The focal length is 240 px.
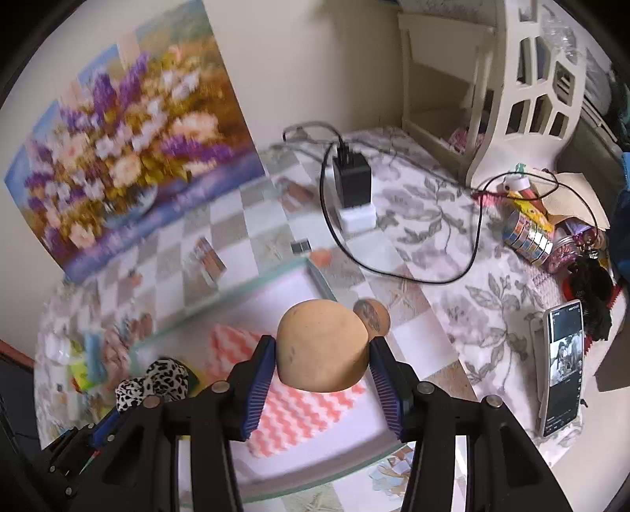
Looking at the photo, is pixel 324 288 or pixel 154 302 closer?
pixel 324 288

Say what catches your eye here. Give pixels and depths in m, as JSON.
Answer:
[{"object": "black charger", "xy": [351, 181], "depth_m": 0.268}, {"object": "scrunchie", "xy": [152, 382], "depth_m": 0.137}, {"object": "tan egg-shaped sponge", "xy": [321, 347], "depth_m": 0.112}, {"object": "zigzag cloth", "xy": [299, 418], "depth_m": 0.218}]

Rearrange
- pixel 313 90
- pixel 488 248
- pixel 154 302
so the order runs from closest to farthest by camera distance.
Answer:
1. pixel 488 248
2. pixel 154 302
3. pixel 313 90

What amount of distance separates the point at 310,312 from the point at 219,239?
29.6cm

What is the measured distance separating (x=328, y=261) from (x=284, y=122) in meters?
0.336

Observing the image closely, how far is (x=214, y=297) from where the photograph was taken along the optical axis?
0.313 meters

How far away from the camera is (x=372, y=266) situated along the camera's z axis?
301mm

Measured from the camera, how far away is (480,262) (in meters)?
0.277

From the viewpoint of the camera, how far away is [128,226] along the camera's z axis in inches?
15.10

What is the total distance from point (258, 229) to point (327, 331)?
276 mm

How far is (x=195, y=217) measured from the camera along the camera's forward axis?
0.402m

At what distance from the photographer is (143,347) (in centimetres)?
27.1

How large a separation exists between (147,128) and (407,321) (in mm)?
502

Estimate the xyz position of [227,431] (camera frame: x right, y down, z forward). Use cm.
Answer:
(-2.9, 4.8, 6.0)

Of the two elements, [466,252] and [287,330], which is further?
[466,252]

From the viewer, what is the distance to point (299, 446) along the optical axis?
211mm

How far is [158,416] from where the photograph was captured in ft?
0.181

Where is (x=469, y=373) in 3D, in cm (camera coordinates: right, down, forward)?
(16.9, 10.8, 21.9)
